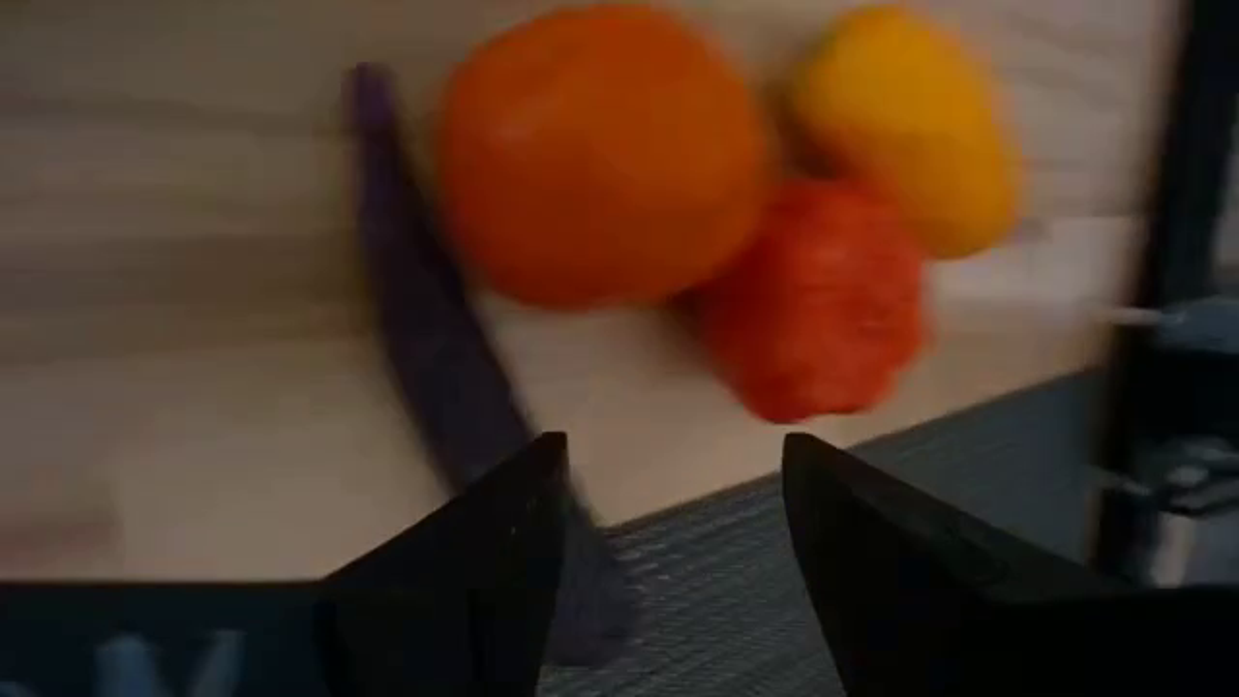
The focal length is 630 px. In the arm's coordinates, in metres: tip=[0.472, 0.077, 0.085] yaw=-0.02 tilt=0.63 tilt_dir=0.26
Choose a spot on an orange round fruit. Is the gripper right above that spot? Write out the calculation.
Orange round fruit: pixel (595, 155)
Going straight down, the gripper lands at: (519, 390)
Offset right in the image ≈ -0.003 m
Offset up in the image ≈ 0.054 m
Image right, in the arm's axes = (cos(yaw), sin(yaw)) = (cos(-0.02), sin(-0.02)) = (1.000, -0.020)
Image up, in the arm's axes = (-sin(yaw), cos(yaw)) = (0.020, 1.000)
Move = offset right × image right + offset up × image up = -0.003 × (1.000, -0.020) + 0.054 × (0.020, 1.000) = (-0.002, 0.054) m
New position = tip + move = (0.472, 0.077) + (-0.002, 0.054) = (0.470, 0.131) m
Length of the move = √((-0.002)² + 0.054²) = 0.054 m
Lined up (within 0.02 m)? 0.054 ≥ 0.02, so no
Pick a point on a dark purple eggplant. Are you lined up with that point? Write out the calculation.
Dark purple eggplant: pixel (430, 330)
Going straight down, the gripper lands at: (519, 390)
Offset right in the image ≈ -0.021 m
Offset up in the image ≈ 0.018 m
Image right, in the arm's axes = (cos(yaw), sin(yaw)) = (cos(-0.02), sin(-0.02)) = (1.000, -0.020)
Image up, in the arm's axes = (-sin(yaw), cos(yaw)) = (0.020, 1.000)
Move = offset right × image right + offset up × image up = -0.021 × (1.000, -0.020) + 0.018 × (0.020, 1.000) = (-0.021, 0.018) m
New position = tip + move = (0.472, 0.077) + (-0.021, 0.018) = (0.451, 0.095) m
Length of the move = √((-0.021)² + 0.018²) = 0.028 m
Lined up (within 0.02 m)? 0.028 ≥ 0.02, so no
